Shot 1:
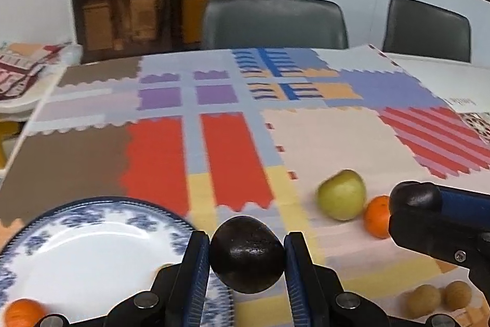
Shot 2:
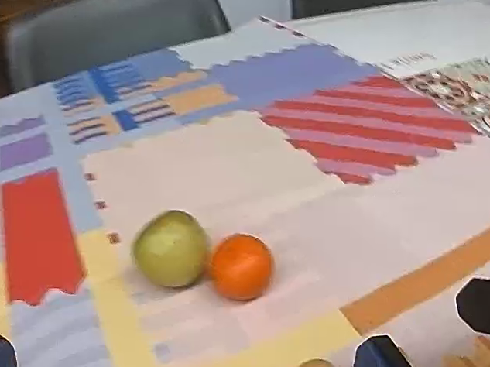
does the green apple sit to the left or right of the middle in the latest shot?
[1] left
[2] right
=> 1
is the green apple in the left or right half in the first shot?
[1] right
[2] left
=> 1
